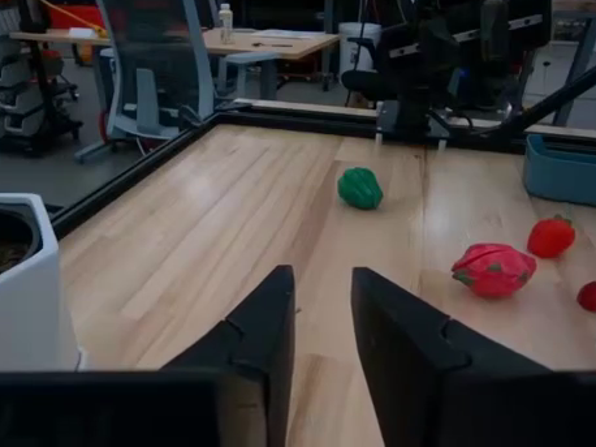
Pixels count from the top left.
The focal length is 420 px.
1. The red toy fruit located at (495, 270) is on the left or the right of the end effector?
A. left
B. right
B. right
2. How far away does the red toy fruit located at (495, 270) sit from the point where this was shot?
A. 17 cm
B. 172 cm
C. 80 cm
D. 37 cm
D. 37 cm
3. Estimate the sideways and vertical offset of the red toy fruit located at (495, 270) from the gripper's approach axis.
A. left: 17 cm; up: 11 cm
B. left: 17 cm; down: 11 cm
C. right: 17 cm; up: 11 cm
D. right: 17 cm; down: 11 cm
D. right: 17 cm; down: 11 cm
